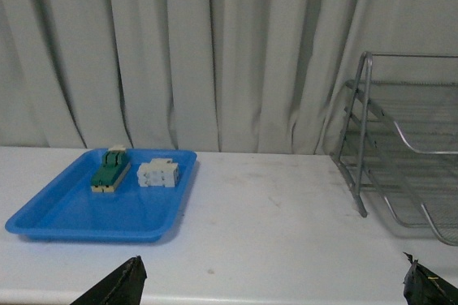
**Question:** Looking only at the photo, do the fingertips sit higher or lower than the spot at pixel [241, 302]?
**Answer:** Higher.

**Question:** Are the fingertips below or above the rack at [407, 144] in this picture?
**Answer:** Below.

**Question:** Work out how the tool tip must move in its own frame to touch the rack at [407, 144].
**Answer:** 22.9 cm to the right; 10.2 cm down; 35.6 cm forward.

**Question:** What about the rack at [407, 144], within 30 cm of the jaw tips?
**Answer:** Nope.

